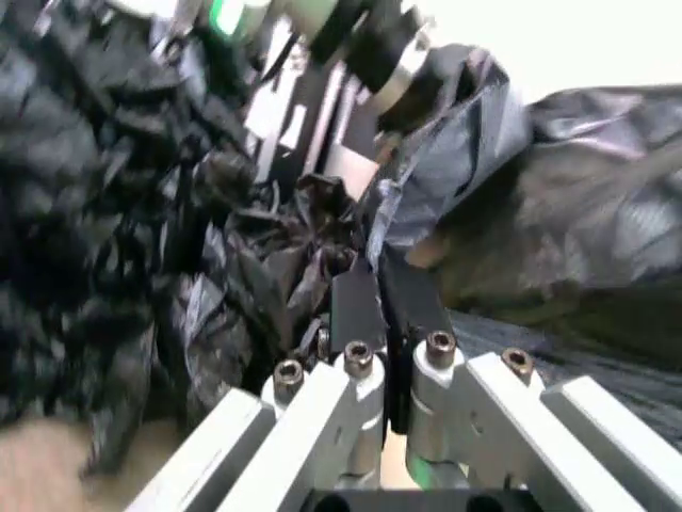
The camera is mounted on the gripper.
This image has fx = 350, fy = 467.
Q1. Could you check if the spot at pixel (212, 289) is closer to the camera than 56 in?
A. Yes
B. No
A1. A

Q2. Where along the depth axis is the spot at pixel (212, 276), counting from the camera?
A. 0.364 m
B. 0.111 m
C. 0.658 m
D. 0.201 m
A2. C

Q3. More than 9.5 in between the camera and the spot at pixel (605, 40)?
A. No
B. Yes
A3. B

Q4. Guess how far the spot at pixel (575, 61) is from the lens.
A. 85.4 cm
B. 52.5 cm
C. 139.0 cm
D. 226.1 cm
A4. B

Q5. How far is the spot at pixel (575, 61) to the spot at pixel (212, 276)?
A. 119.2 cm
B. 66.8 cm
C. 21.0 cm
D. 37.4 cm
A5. B

